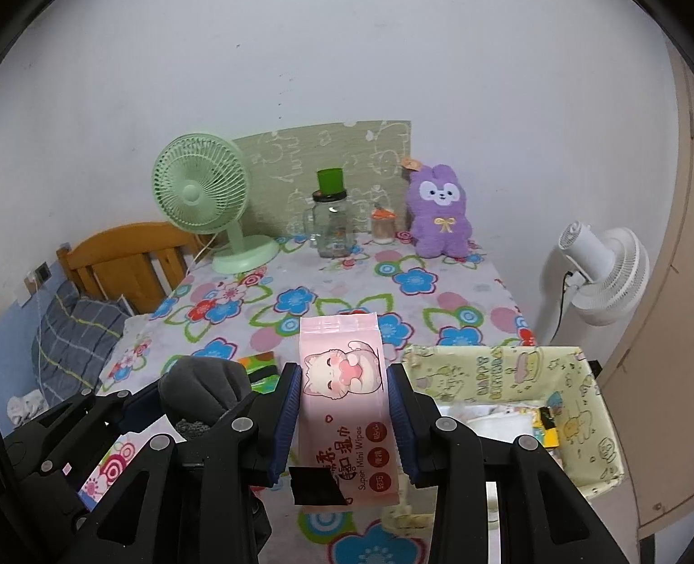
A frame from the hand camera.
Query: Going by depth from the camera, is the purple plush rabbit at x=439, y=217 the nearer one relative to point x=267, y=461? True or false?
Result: False.
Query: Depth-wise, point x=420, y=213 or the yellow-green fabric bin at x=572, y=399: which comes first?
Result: The yellow-green fabric bin at x=572, y=399.
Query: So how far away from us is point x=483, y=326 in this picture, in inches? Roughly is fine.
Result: Approx. 15 inches.
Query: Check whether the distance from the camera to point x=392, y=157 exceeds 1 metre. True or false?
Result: False.
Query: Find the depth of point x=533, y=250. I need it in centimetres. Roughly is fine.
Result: Approx. 69 centimetres.
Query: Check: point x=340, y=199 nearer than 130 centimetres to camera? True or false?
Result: True.
